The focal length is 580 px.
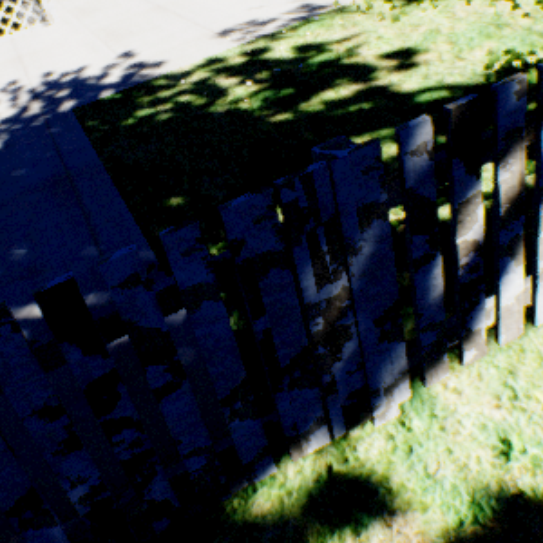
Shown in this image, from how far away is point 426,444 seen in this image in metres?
2.56

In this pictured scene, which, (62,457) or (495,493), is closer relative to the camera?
(62,457)

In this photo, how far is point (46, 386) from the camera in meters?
1.75

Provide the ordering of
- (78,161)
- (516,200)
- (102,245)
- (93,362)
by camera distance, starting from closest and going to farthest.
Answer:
(93,362), (516,200), (102,245), (78,161)

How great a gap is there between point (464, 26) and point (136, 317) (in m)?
5.29

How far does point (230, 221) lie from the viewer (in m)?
1.74

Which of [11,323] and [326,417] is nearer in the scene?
[11,323]

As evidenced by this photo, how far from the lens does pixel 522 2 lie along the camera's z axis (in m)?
5.91

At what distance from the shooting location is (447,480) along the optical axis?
96.2 inches

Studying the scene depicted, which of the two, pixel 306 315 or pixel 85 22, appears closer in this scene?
pixel 306 315

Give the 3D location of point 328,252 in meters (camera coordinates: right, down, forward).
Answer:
(0.18, -0.08, 2.00)

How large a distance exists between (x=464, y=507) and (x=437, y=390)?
496 millimetres

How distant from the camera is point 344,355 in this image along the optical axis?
231 centimetres

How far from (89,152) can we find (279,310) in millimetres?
3817

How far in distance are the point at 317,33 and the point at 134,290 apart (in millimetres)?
5591

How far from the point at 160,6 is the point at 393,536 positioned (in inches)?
354

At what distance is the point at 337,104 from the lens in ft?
16.3

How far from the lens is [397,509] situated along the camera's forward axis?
2390 mm

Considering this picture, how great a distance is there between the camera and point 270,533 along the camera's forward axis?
239cm

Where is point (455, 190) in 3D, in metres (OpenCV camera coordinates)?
(0.63, -0.30, 2.12)

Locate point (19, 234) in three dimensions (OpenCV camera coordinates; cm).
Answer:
(-197, -29, 432)

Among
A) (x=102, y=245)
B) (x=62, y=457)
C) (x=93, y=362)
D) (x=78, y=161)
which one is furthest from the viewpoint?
(x=78, y=161)

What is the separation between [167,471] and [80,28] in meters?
8.92
